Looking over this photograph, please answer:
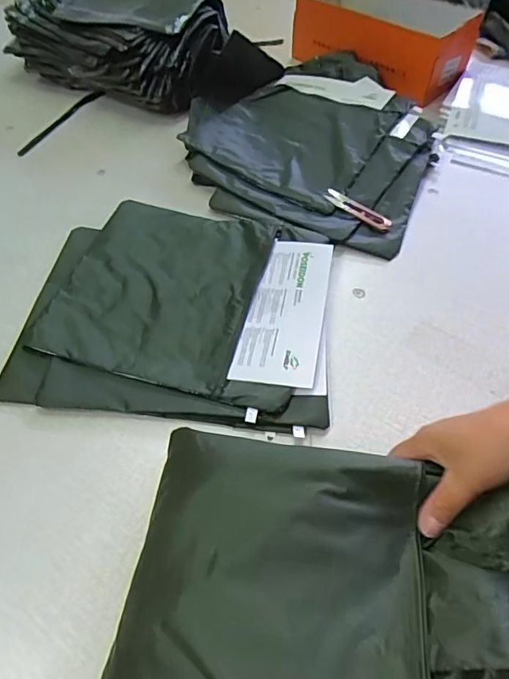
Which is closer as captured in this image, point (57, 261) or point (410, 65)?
point (57, 261)

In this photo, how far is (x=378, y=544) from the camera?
1.211 feet

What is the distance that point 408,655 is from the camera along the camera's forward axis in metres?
0.316

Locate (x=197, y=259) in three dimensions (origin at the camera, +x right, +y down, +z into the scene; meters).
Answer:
(-0.073, -0.102, 0.625)

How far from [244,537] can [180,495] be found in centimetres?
6.4

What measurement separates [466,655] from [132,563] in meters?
0.256

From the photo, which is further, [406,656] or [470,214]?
[470,214]

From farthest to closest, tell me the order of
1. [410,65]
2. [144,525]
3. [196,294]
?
[410,65]
[196,294]
[144,525]

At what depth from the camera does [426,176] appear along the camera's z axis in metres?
0.748

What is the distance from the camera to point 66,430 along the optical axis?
0.488 metres

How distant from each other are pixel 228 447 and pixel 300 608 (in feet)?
0.447

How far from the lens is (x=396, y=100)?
0.793 metres

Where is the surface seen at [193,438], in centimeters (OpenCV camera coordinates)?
(-5.5, 9.0, 45.0)

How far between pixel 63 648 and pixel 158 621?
0.324ft

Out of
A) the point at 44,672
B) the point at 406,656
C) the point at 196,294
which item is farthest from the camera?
the point at 196,294

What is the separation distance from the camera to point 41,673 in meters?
0.374

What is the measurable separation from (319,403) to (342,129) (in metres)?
0.480

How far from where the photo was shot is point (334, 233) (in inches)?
25.74

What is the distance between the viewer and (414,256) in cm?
65.3

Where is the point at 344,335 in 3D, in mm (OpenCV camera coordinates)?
(102, -4, 565)

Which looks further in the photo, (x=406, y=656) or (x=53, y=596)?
(x=53, y=596)

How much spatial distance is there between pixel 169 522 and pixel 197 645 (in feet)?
0.280

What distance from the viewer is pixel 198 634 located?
336 millimetres
